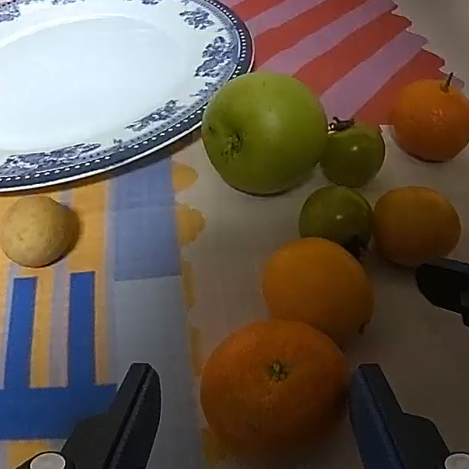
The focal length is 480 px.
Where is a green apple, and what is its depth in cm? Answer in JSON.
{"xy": [265, 126], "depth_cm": 16.9}
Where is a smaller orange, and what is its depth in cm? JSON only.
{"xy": [416, 225], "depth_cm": 16.5}
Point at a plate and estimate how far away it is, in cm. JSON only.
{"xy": [63, 85], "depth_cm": 23.8}
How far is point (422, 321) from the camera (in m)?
0.17
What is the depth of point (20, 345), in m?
0.15
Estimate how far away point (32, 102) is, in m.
0.23
